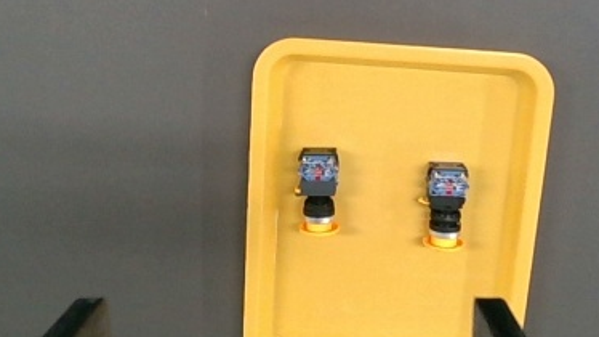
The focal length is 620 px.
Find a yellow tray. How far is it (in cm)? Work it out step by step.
Pixel: (356, 307)
Edges: (248, 205), (536, 227)
Size in the image = √((536 - 248)² + (227 - 205)²) = 289 px
Physical size ≈ 26.6 cm
Depth = focal length · physical size / size in the image = 620 · 26.6 / 289 = 57.1 cm
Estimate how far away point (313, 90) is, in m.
0.580
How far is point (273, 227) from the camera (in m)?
0.598
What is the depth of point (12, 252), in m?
0.633
